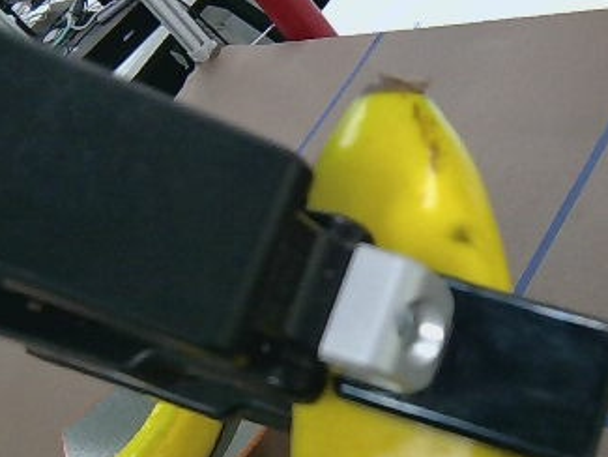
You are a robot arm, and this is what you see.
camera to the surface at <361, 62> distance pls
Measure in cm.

About 105.6 centimeters.

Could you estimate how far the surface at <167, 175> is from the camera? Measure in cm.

About 11.4 centimeters.

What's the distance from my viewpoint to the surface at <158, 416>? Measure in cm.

About 72.4 centimeters.

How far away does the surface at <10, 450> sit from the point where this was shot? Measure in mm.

About 994 millimeters.

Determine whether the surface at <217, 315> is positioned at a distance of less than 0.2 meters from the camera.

Yes.

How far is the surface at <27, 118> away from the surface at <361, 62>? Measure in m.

About 0.966 meters.

